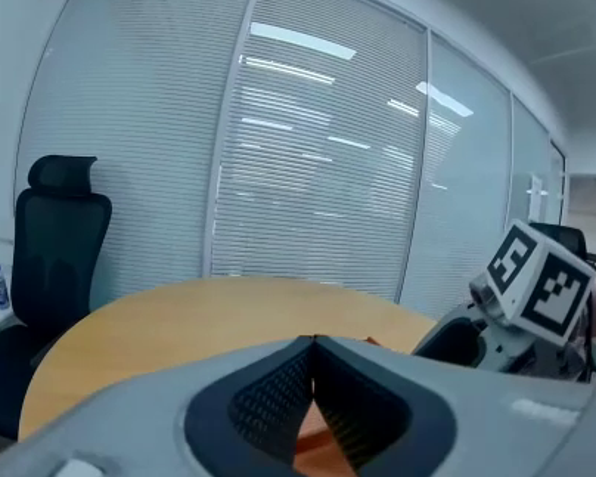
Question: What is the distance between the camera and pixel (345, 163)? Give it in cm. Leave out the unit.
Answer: 105.9

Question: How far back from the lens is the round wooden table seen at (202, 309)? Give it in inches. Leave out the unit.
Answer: 23.8

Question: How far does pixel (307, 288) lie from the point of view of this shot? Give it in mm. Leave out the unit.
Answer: 890

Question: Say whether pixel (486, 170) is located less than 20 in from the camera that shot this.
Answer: nope

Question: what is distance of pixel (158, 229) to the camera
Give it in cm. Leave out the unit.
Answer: 92.4

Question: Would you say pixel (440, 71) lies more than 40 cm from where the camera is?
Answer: yep

